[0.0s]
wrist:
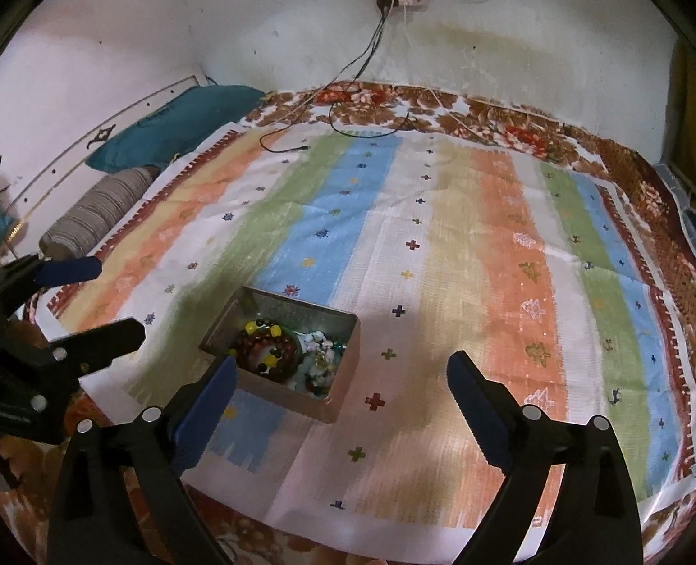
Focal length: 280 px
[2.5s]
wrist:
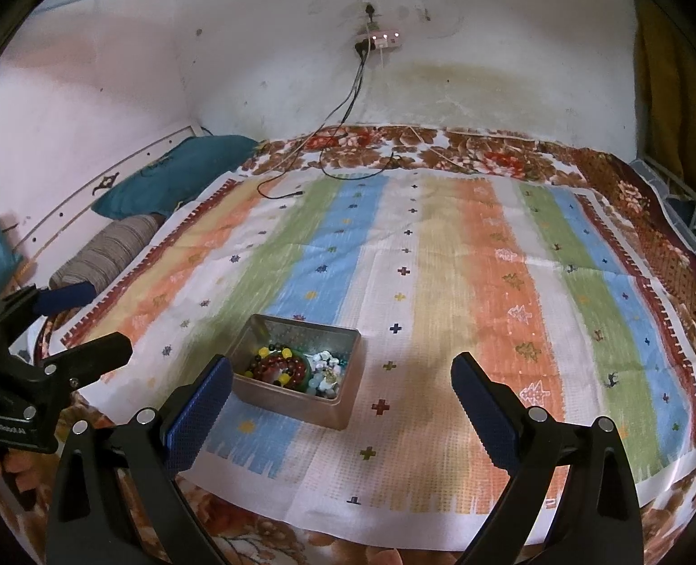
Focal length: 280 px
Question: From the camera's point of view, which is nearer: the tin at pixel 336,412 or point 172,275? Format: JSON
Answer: {"value": "tin at pixel 336,412"}

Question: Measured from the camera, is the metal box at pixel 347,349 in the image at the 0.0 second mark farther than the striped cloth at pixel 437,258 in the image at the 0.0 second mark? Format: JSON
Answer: {"value": false}

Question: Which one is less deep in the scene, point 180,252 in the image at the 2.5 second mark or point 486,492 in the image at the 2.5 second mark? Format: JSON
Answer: {"value": "point 486,492 in the image at the 2.5 second mark"}

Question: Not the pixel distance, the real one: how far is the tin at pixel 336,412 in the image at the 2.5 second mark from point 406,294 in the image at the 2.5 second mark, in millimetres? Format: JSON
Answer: {"value_mm": 217}

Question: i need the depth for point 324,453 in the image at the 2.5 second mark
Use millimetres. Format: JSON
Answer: {"value_mm": 241}

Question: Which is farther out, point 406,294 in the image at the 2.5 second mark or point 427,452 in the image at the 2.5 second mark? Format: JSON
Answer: {"value": "point 406,294 in the image at the 2.5 second mark"}

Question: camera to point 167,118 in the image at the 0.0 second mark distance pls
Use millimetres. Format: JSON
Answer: {"value_mm": 670}

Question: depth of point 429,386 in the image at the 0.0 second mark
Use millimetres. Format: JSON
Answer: {"value_mm": 262}

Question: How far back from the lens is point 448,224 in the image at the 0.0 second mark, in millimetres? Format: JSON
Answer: {"value_mm": 419}

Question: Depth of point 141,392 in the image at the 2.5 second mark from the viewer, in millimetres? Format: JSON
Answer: {"value_mm": 297}

